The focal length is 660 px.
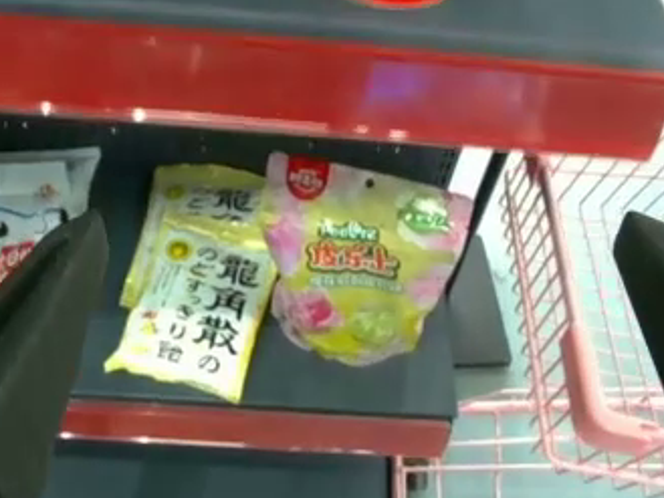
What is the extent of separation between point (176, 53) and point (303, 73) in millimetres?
54

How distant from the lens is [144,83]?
281 mm

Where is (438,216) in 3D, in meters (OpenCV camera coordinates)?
(0.084, -0.026, 0.533)

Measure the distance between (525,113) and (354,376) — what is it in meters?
0.395

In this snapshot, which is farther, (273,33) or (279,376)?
(279,376)

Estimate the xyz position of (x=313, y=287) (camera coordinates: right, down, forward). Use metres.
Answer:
(-0.017, 0.034, 0.588)

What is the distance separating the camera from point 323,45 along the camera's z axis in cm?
27.8

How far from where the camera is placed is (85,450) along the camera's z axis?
3.079ft

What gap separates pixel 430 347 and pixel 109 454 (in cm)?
53.8

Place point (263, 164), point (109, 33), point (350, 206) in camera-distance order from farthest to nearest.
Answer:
point (263, 164)
point (350, 206)
point (109, 33)

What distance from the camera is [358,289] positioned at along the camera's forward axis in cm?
58.2

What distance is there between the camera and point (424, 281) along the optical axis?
0.563 m

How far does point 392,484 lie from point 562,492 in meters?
0.336

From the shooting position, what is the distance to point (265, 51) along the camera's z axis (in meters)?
0.277

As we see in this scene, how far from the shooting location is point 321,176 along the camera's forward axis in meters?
0.544

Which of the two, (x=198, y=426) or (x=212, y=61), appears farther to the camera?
(x=198, y=426)

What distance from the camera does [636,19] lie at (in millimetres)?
307
